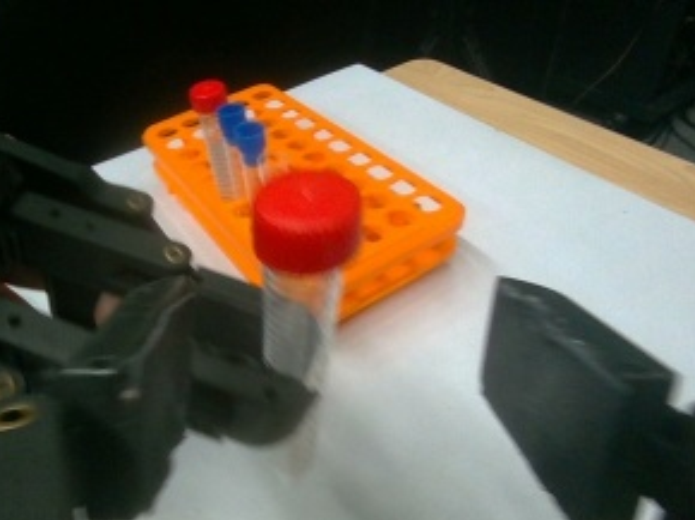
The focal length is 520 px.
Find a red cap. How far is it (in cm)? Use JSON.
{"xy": [307, 207], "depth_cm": 9.4}
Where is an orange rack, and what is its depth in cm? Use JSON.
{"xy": [413, 214], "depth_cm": 30.9}
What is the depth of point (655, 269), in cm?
31.9
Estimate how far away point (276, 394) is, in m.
0.12
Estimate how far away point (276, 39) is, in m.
1.14
